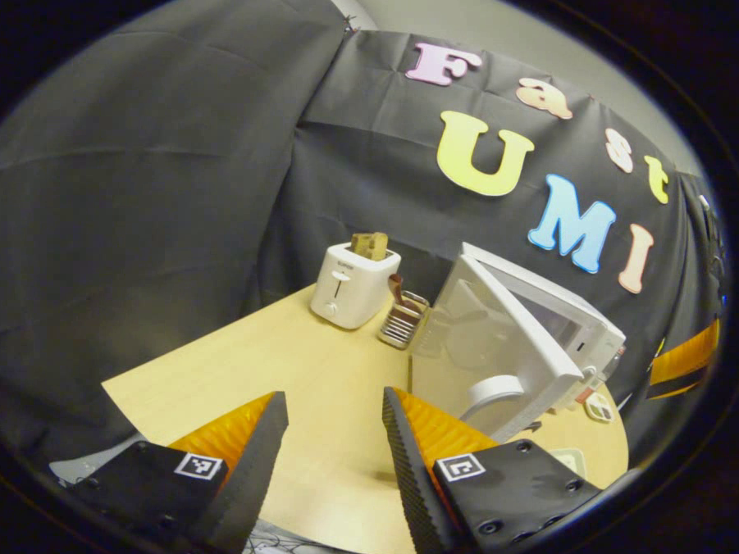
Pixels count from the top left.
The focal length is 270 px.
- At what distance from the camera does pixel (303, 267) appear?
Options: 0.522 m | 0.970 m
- 0.970 m
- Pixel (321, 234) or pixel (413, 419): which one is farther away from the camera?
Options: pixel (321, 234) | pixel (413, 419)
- pixel (321, 234)
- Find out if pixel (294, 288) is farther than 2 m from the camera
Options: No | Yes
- No
